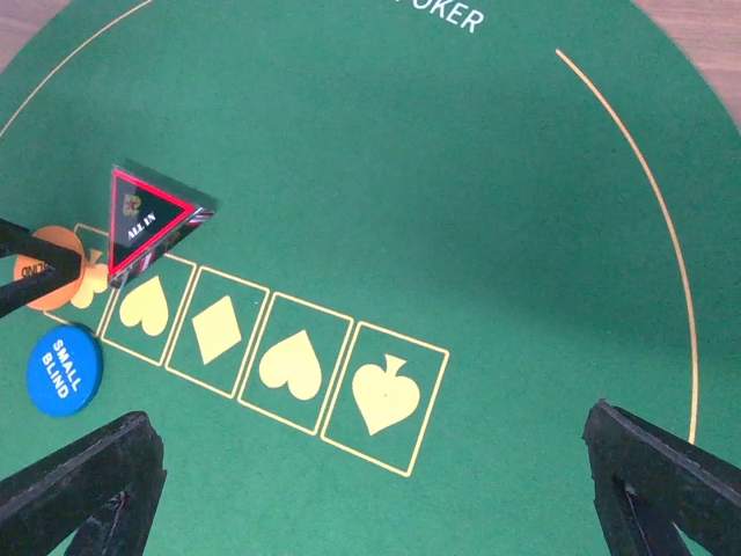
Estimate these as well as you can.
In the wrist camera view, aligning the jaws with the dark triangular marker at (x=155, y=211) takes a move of 113 mm to the left and 0 mm up.
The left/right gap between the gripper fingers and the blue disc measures 167 mm to the left.
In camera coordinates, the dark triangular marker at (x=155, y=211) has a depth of 234 mm.
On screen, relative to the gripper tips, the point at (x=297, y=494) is lower.
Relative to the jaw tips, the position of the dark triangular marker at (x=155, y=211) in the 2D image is higher.
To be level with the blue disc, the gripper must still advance 126 mm.
